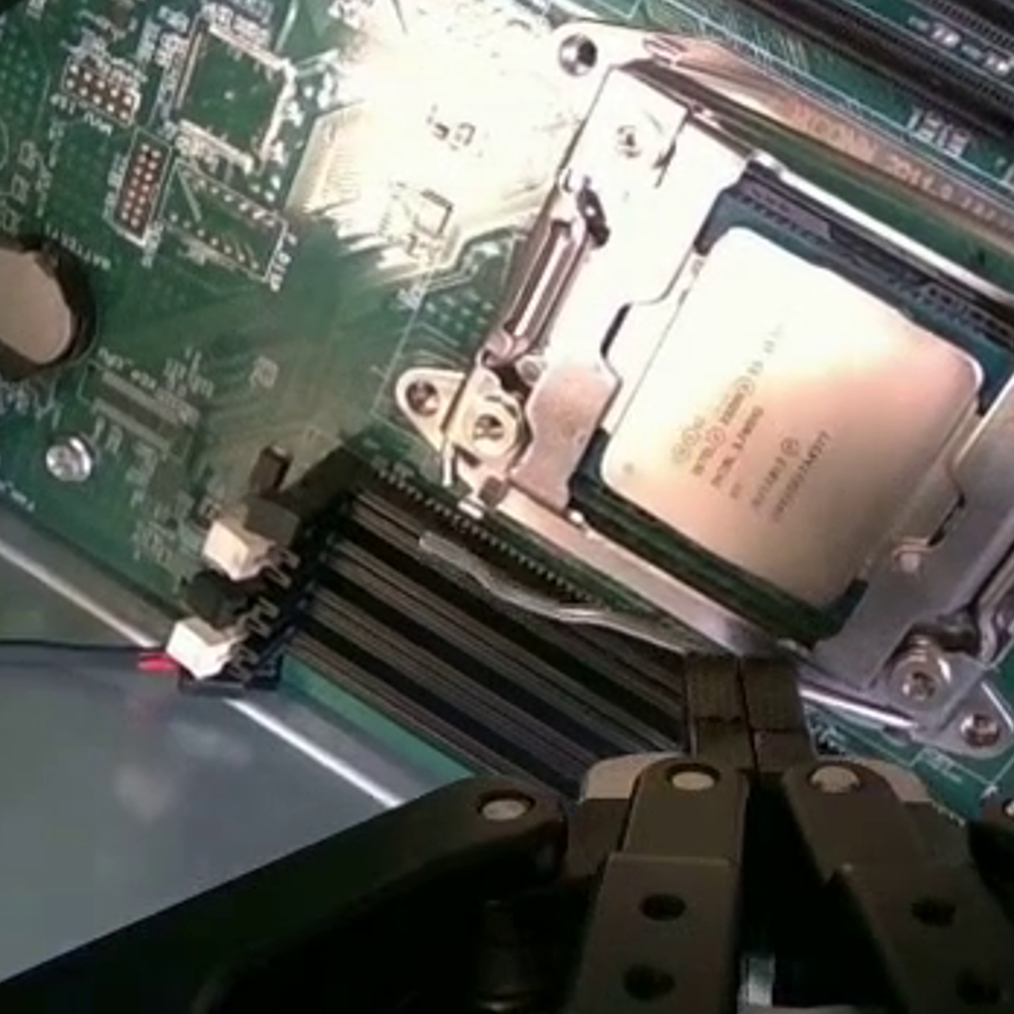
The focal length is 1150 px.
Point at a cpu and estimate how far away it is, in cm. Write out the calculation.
Location: (782, 415)
Edges: (656, 338), (910, 498)
Size in pixels = √((910 - 656)² + (498 - 338)²) = 300 px
Real size ≈ 3.9 cm
Depth = focal length × real size / size in pixels = 1150 × 3.9 / 300 = 14.9 cm
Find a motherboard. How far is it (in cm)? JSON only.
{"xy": [278, 129], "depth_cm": 16.5}
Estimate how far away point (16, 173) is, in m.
0.180
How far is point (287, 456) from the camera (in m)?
0.181
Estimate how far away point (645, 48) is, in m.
0.144
